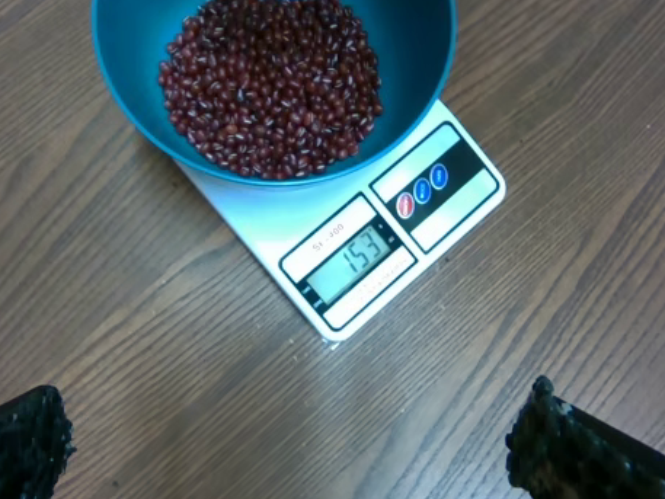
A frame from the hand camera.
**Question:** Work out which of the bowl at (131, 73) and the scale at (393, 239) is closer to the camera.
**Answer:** I'd say the bowl.

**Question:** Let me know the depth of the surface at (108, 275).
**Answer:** 28 centimetres from the camera.

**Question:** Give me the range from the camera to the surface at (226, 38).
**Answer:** Looks like 26 centimetres.

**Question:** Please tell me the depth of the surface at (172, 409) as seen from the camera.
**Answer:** About 28 centimetres.

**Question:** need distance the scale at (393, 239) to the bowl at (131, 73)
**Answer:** About 17 centimetres, straight-line.

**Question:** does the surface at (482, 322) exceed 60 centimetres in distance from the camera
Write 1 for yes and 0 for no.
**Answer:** 0

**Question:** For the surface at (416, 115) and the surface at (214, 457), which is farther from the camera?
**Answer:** Probably the surface at (214, 457).

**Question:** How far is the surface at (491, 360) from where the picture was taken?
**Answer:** Around 31 centimetres.

